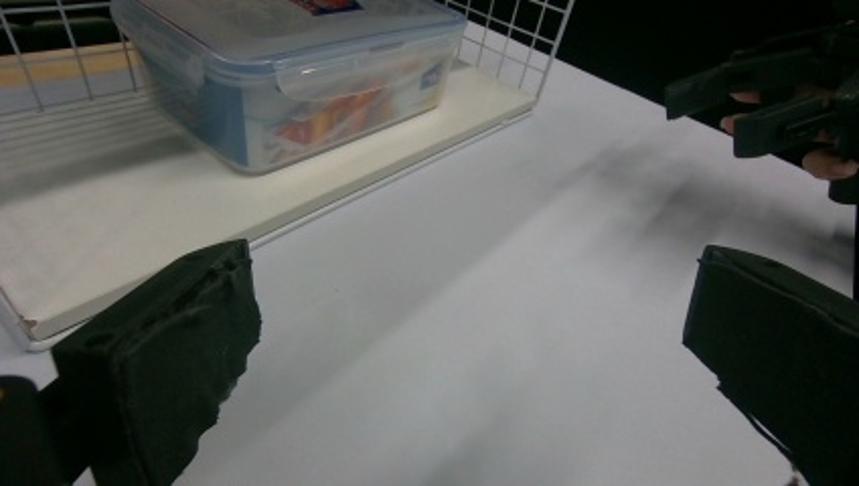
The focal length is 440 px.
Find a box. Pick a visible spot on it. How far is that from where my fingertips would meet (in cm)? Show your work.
Where the fingertips would meet: at (466, 272), depth ≈ 11.4 cm
Box: at (294, 71), depth ≈ 21.8 cm
Forward = object depth - fingertip depth = 21.8 - 11.4 = 10.4 cm
Right of the fingertips ≈ -7.7 cm
Down from the fingertips ≈ -9.3 cm
Total distance = √(forward² + right² + down²) = √(10.4² + (-7.7)² + (-9.3)²) = 15.9 cm
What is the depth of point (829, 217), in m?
0.373
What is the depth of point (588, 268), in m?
0.268
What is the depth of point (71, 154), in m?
0.235
